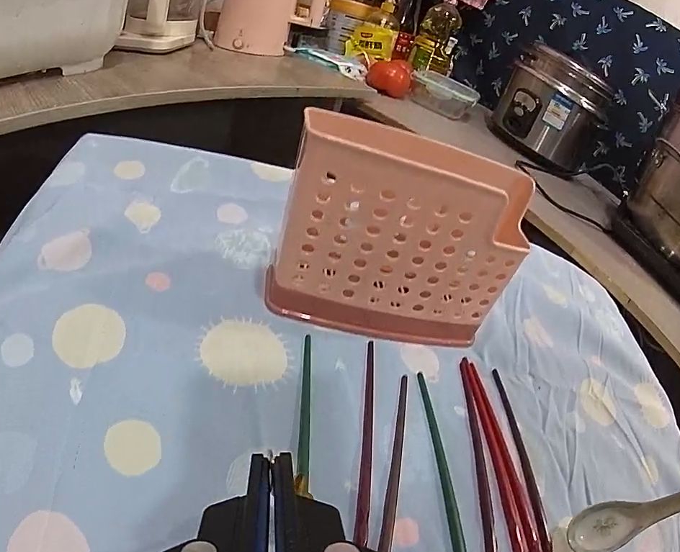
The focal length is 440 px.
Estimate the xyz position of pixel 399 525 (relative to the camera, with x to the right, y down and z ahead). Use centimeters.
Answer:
(4.0, 14.6, 23.4)

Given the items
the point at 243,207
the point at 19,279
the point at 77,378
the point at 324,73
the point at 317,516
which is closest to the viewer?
the point at 317,516

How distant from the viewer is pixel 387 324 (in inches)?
13.92

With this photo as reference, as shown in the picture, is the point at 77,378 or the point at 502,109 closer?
the point at 77,378

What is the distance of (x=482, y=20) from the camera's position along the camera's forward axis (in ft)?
3.80

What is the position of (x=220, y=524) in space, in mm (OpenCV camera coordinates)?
(-24, 51, 79)

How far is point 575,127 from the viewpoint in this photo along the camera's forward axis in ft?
2.79

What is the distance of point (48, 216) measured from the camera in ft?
1.10

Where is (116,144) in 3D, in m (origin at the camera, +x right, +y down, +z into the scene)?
(-0.251, -0.163, 0.455)

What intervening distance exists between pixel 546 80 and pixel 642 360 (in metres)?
0.64

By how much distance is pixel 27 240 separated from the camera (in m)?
0.31

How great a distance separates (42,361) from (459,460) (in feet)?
0.96

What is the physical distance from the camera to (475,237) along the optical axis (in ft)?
1.01

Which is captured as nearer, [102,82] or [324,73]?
[102,82]

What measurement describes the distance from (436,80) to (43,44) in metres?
0.77

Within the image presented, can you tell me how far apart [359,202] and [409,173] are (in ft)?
0.12

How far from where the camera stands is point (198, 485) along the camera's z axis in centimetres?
21.6

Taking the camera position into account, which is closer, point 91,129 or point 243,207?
point 243,207

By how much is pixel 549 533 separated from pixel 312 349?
22.8cm

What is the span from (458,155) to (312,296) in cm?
16.0

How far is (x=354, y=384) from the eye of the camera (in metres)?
0.31

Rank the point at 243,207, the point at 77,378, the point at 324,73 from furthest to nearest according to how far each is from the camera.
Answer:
the point at 324,73
the point at 243,207
the point at 77,378

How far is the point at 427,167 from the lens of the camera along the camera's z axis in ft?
0.88
